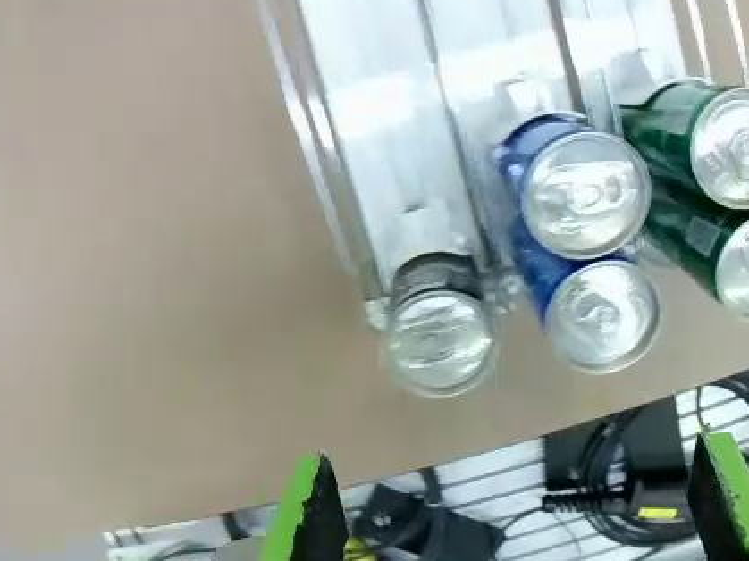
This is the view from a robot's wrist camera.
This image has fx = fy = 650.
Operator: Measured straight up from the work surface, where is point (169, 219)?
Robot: 0.0 centimeters
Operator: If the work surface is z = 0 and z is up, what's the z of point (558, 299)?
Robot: 14.4 centimeters
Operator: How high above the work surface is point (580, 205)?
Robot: 14.5 centimeters
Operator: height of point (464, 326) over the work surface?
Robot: 12.7 centimeters
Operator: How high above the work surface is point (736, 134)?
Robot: 14.3 centimeters
